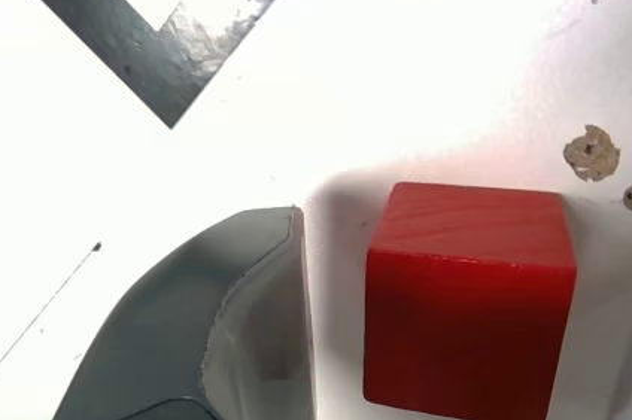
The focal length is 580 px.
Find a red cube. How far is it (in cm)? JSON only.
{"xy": [468, 303], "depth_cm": 11.5}
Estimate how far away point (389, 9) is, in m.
0.132
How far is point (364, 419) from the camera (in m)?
0.191
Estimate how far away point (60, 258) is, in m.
0.199
